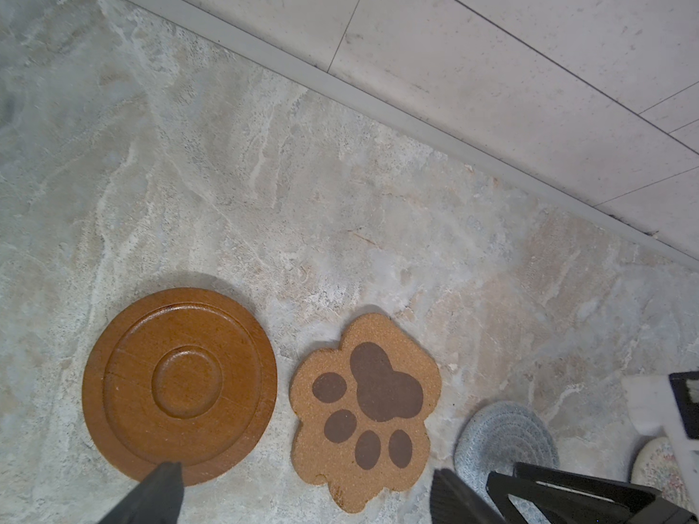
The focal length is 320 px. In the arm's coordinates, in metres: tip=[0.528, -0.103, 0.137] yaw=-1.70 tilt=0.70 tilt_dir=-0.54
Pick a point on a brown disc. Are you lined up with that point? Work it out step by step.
Brown disc: at (181, 372)
Where the gripper would land if lowered straight down: (252, 404)
Offset right in the image ≈ -0.044 m
Offset up in the image ≈ 0.020 m
Image right, in the arm's axes = (cos(yaw), sin(yaw)) = (cos(-1.70), sin(-1.70)) = (-0.129, -0.992)
Image up, in the arm's axes = (-sin(yaw), cos(yaw)) = (0.992, -0.129)
Move = offset right * image right + offset up * image up = -0.044 * (-0.129, -0.992) + 0.020 * (0.992, -0.129) = (0.026, 0.041) m
Goal = tip + move = (0.528, -0.103) + (0.026, 0.041) = (0.554, -0.062) m
Distance to move = sqrt(0.026^2 + 0.041^2) = 0.049 m
Lined up (within 0.02 m)? 0.049 >= 0.02, so no
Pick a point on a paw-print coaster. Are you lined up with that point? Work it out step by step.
Paw-print coaster: at (365, 390)
Where the gripper would land if lowered straight down: (252, 404)
Offset right in the image ≈ 0.081 m
Offset up in the image ≈ 0.004 m
Image right, in the arm's axes = (cos(yaw), sin(yaw)) = (cos(-1.70), sin(-1.70)) = (-0.129, -0.992)
Image up, in the arm's axes = (-sin(yaw), cos(yaw)) = (0.992, -0.129)
Move = offset right * image right + offset up * image up = 0.081 * (-0.129, -0.992) + 0.004 * (0.992, -0.129) = (-0.006, -0.081) m
Goal = tip + move = (0.528, -0.103) + (-0.006, -0.081) = (0.522, -0.184) m
Distance to move = sqrt((-0.006)^2 + (-0.081)^2) = 0.081 m
Lined up (within 0.02 m)? 0.081 >= 0.02, so no
